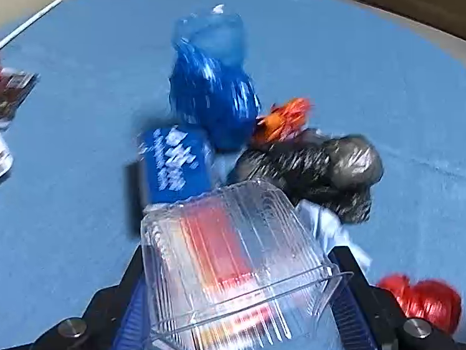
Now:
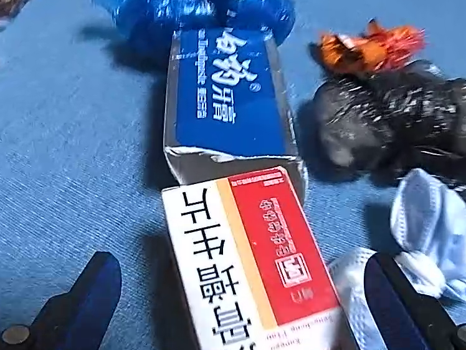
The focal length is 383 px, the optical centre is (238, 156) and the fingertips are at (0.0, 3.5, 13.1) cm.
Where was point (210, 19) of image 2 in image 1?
[167, 119]
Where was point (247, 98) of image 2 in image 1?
[189, 173]
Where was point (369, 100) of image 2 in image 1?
[269, 163]
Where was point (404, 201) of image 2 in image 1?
[294, 225]
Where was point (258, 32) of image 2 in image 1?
[195, 126]
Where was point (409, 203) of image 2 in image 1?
[297, 226]
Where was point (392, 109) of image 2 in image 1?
[285, 167]
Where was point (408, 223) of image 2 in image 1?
[297, 239]
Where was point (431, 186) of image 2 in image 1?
[311, 214]
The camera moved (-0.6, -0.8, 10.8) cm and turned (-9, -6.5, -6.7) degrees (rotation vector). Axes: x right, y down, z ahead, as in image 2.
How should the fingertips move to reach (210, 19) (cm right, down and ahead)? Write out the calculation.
In image 1: (167, 119)
Lens distortion: too large to triangulate
Estimated depth ≈ 20.2 cm
Right of the camera ≈ -1.5 cm
Down from the camera ≈ -7.6 cm
Offset = (right, down, depth) − fingertips = (-1.5, -7.6, 20.2) − (0.0, 3.5, 13.1) = (-1.5, -11.1, 7.1) cm
Would the fingertips close on that exact spot? no
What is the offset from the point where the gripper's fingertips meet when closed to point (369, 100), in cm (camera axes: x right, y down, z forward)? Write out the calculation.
In image 1: (269, 163)
Lens distortion: too large to triangulate
Estimated depth ≈ 18.6 cm
Right of the camera ≈ 6.7 cm
Down from the camera ≈ -2.9 cm
Offset = (right, down, depth) − fingertips = (6.7, -2.9, 18.6) − (0.0, 3.5, 13.1) = (6.7, -6.4, 5.5) cm
Would the fingertips close on that exact spot? no
